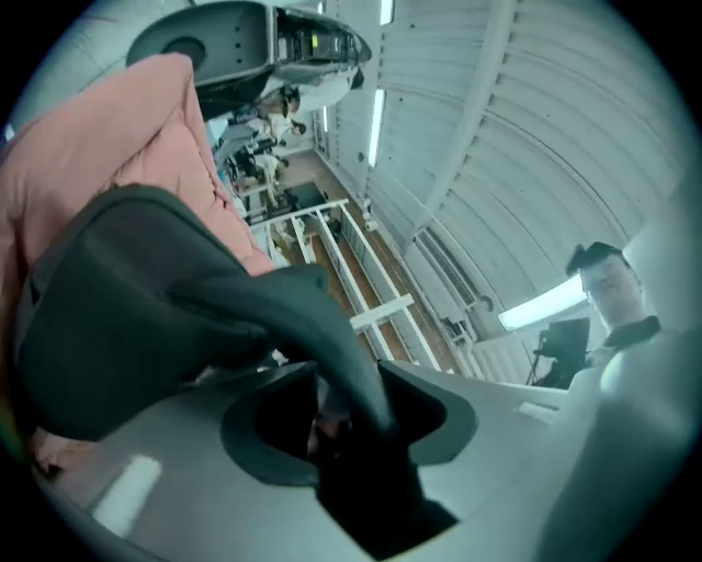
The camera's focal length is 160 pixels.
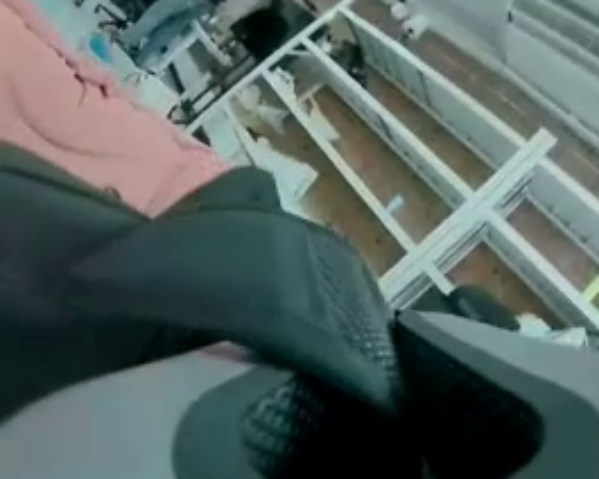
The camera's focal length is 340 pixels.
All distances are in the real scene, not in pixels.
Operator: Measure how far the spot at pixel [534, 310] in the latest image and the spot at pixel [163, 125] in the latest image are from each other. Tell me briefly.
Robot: approx 2.31 m
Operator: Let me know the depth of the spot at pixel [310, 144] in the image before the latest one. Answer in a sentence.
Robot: It's about 4.97 m away.
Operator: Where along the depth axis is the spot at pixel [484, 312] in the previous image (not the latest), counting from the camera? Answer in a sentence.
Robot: It's roughly 1.92 m from the lens.
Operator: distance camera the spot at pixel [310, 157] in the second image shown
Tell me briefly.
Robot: Approximately 2.99 m.
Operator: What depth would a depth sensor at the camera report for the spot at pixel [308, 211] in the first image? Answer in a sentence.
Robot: It's 2.68 m away.
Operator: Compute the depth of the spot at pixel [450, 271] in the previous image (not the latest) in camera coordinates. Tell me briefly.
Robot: 2.09 m, roughly.
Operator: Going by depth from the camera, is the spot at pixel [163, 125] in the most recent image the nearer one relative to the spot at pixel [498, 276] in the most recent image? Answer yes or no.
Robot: yes
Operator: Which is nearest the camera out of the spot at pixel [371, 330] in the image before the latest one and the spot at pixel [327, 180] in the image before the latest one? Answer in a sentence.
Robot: The closer one is the spot at pixel [371, 330] in the image before the latest one.
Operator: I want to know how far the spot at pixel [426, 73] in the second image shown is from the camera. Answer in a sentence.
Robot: It's roughly 2.03 m from the lens.
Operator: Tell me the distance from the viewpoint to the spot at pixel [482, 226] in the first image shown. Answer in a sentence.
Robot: I'd estimate 1.63 m.
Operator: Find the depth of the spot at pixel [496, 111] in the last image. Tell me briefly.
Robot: 2.33 m, roughly.
